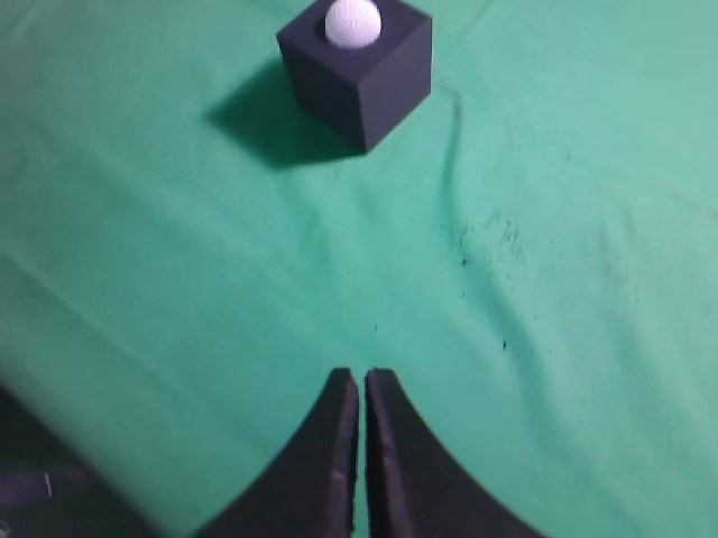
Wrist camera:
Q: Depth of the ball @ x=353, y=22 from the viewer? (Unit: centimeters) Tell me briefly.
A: The estimated depth of the ball @ x=353, y=22 from the camera is 38.0 centimeters.
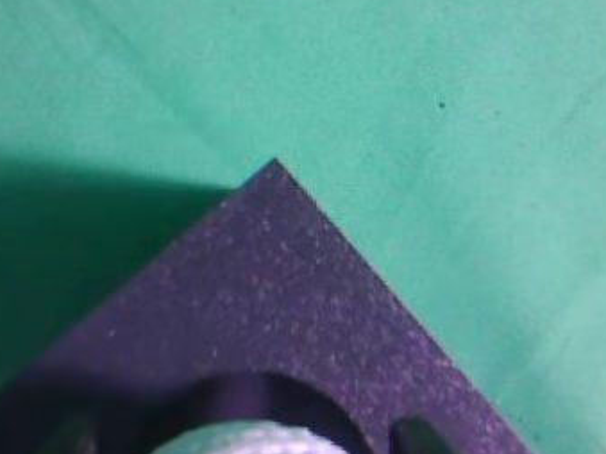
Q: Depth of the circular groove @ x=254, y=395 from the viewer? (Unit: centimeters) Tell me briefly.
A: The estimated depth of the circular groove @ x=254, y=395 from the camera is 13.7 centimeters.
